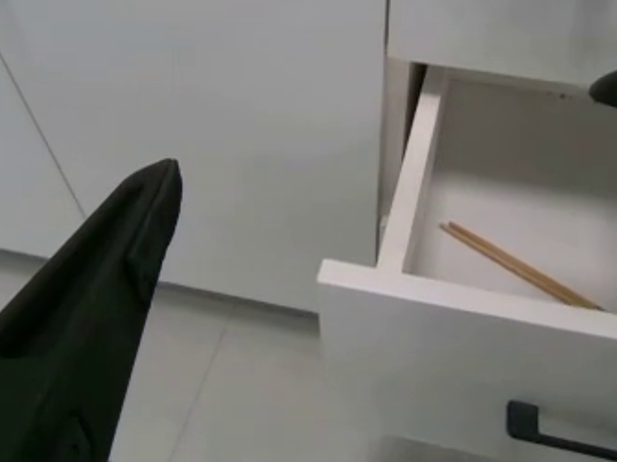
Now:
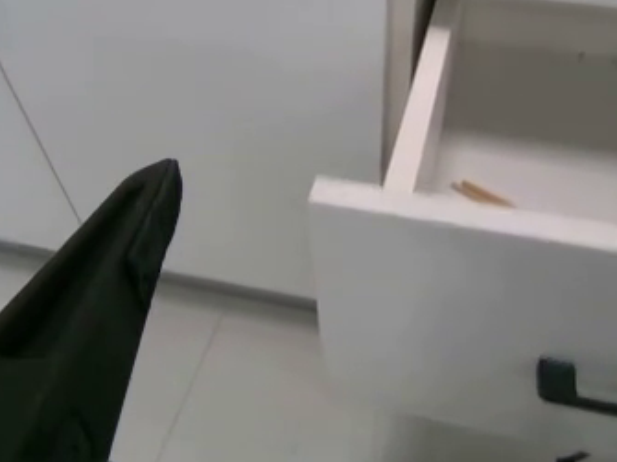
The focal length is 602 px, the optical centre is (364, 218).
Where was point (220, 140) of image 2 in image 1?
[230, 179]
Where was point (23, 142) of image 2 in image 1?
[46, 173]
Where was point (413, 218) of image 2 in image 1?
[402, 304]
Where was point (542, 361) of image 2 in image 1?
[511, 404]
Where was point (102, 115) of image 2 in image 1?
[121, 153]
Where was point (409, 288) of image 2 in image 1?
[399, 350]
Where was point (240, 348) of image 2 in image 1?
[244, 356]
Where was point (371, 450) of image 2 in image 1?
[365, 451]
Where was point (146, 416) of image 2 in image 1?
[158, 419]
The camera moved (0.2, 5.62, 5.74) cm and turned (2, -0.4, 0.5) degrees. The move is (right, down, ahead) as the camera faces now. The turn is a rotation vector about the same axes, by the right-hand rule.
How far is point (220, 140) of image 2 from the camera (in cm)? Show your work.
Same point in image 1: (230, 179)
Lens distortion: small
Corrected for the turn = (230, 179) rotated by (-2, 0.4, -0.5) degrees = (234, 201)
Shift in y = 201 - 140 = 61 px
Pixels from centre = 201 - 218 = -17 px
Depth = (focal length × move down - pixels from centre × move ahead) / shift = (602 × 5.62 - (-17) × 5.74) / 61 = (3383.24 - (-97.58)) / 61 = 3480.82 / 61 = 57.1 cm
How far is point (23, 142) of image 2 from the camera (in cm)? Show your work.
Same point in image 1: (46, 173)
Lens distortion: small
Corrected for the turn = (46, 173) rotated by (-2, 0.4, -0.5) degrees = (52, 197)
Shift in y = 197 - 142 = 55 px
Pixels from centre = 197 - 218 = -21 px
Depth = (focal length × move down - pixels from centre × move ahead) / shift = (602 × 5.62 - (-21) × 5.74) / 55 = (3383.24 - (-120.54)) / 55 = 3503.78 / 55 = 63.7 cm
